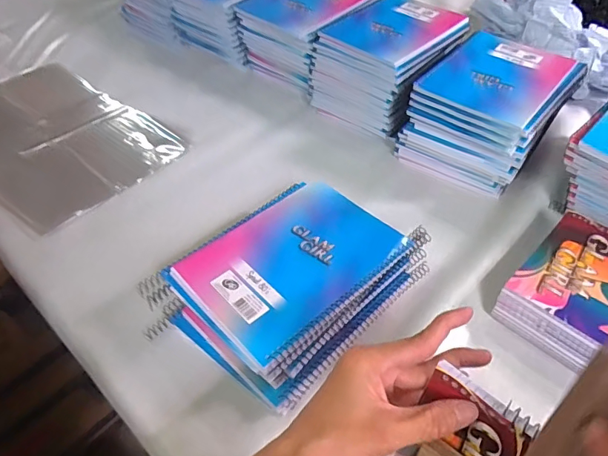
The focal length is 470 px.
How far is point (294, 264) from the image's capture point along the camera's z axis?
463mm

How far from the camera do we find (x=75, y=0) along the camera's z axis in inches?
44.56

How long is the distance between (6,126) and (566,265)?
77.0 cm

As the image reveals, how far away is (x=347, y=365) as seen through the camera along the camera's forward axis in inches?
11.53

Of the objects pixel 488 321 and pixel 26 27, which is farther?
pixel 26 27

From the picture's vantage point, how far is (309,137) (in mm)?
720

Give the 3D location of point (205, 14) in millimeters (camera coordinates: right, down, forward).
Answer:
(-175, -382, 835)

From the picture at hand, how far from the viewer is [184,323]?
48.2 centimetres

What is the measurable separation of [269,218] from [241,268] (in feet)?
0.239

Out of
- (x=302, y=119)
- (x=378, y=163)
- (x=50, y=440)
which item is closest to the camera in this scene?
(x=378, y=163)

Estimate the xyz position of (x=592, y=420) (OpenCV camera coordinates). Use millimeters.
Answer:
(134, 89, 212)

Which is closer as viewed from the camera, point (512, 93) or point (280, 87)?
point (512, 93)

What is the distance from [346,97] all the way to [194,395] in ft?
1.601

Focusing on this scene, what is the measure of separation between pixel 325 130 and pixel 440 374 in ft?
1.678

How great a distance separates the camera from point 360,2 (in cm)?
78.2

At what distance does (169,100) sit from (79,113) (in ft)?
0.477

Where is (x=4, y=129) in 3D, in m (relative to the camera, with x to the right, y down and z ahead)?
(-0.439, -0.145, 0.695)

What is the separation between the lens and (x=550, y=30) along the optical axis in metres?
0.739

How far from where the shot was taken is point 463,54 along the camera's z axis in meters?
0.648

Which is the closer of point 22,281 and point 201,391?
point 201,391

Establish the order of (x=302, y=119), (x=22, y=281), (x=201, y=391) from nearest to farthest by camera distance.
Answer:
1. (x=201, y=391)
2. (x=22, y=281)
3. (x=302, y=119)

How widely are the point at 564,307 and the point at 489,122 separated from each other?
0.245 meters

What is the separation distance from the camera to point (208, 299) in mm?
441
